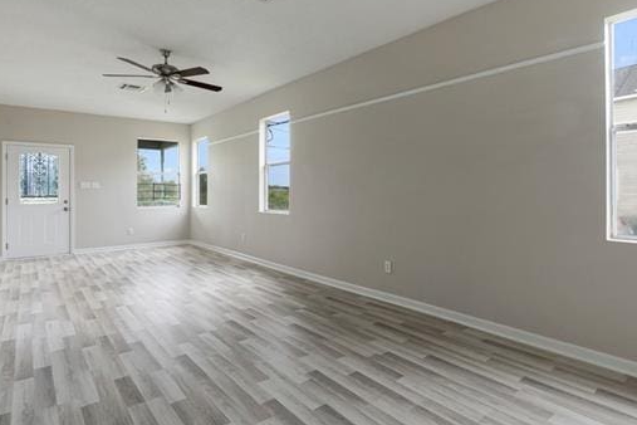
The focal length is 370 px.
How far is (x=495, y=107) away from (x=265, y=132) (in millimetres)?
4030

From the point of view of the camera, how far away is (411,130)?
3.84 m

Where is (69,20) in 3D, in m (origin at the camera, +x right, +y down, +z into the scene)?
(-2.35, -1.82, 3.56)

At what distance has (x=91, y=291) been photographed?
4.91 metres

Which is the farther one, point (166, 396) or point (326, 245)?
point (326, 245)

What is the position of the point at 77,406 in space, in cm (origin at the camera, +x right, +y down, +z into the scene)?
(-138, 111, 228)

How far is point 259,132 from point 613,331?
5.34m

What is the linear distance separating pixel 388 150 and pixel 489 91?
1.22m

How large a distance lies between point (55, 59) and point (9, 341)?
131 inches

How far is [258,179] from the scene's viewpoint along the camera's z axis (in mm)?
6392

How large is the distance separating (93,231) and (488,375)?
8.00 meters

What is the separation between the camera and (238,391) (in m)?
2.41

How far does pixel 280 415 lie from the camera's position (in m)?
2.15

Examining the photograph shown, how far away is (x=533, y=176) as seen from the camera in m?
2.92

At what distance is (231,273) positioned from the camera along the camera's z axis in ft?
18.9

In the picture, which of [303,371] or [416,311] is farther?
[416,311]

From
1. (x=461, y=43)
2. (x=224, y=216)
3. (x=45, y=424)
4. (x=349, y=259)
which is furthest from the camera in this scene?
(x=224, y=216)

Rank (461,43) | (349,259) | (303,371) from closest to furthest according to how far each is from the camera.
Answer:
(303,371) → (461,43) → (349,259)

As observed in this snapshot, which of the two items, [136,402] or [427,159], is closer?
[136,402]

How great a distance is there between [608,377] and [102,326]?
4.07 meters

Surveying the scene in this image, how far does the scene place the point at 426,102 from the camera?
368cm

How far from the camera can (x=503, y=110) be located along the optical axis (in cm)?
309

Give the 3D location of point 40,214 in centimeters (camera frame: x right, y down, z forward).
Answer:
(-536, 2, 751)
